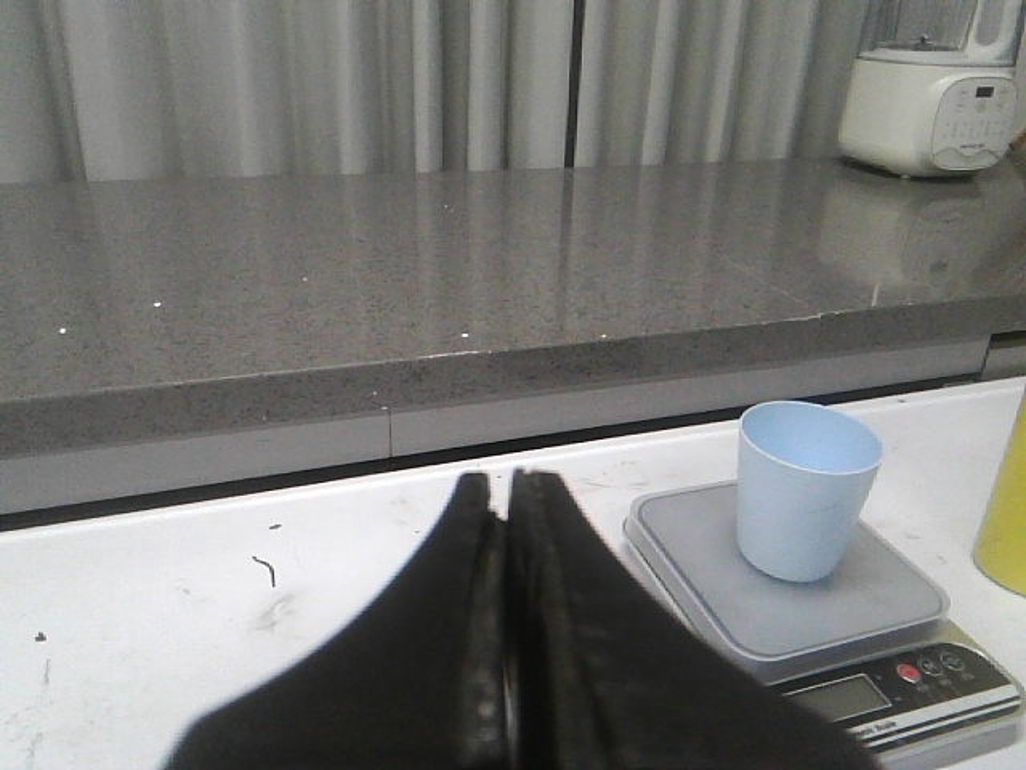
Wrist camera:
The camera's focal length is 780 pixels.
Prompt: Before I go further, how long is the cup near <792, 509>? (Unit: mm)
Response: 103mm

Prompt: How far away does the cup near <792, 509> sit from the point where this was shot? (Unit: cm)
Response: 42.3cm

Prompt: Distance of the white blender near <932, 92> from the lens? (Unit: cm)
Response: 112.1cm

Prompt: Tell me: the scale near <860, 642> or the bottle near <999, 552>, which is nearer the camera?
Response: The scale

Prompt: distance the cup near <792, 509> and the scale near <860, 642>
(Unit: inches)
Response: 3.1in

